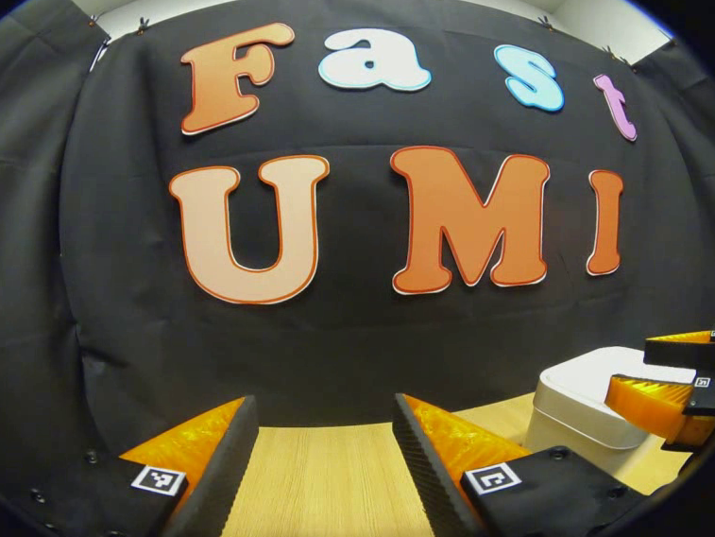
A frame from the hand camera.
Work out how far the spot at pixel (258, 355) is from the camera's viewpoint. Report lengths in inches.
approximately 22.5 in
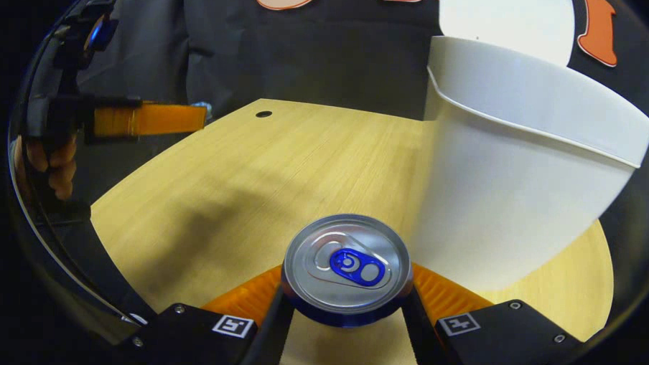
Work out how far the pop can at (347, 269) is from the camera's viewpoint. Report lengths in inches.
approximately 4.2 in
